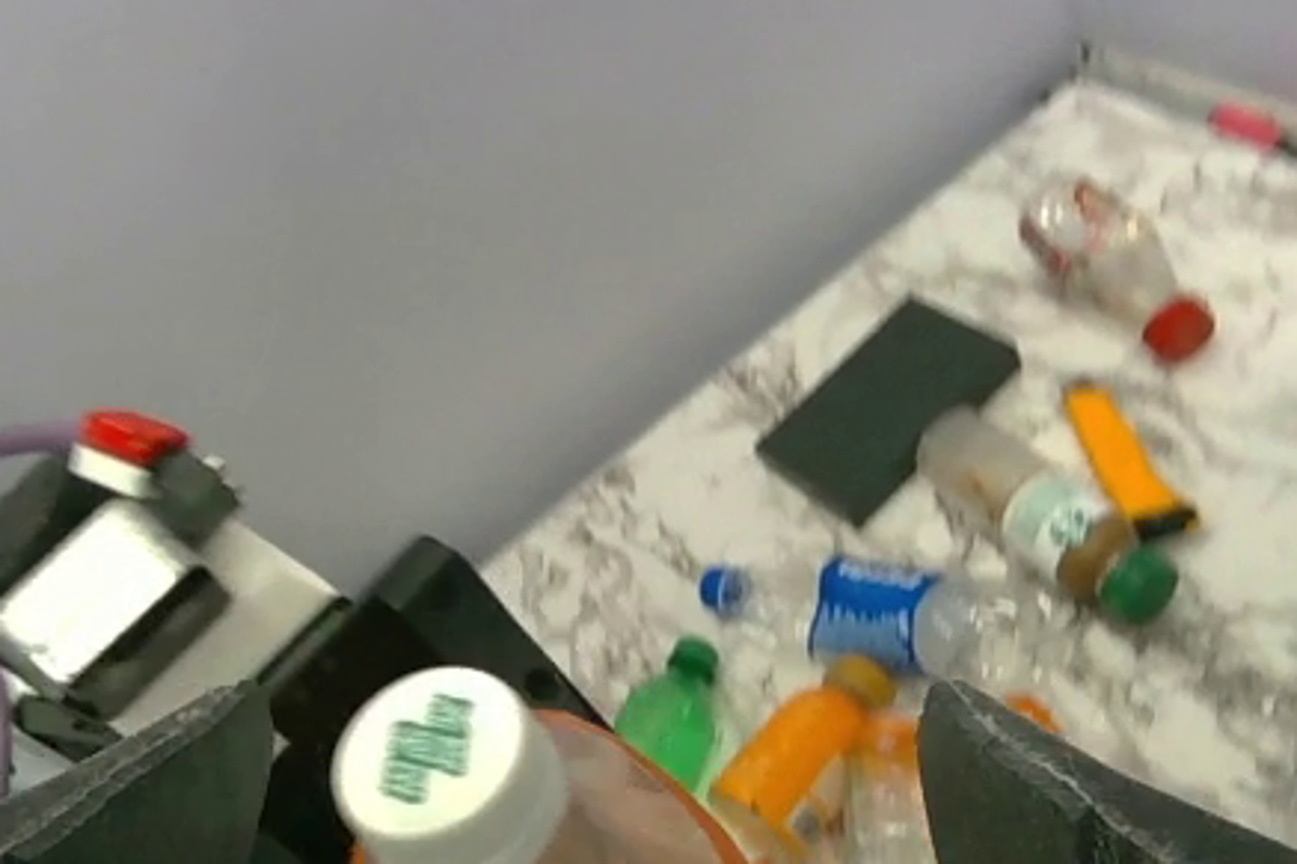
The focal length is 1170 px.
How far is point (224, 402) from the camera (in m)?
0.783
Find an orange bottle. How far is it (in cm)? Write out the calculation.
Location: (782, 788)
Endpoints: (769, 716), (843, 781)
Apparent span = sqrt((843 - 769)^2 + (781 - 716)^2) = 98 px
Real span: about 5.3 cm
Depth = focal length * real span / apparent span = 1170 * 5.3 / 98 = 63.3 cm
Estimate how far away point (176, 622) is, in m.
0.264
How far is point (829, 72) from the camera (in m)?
0.860
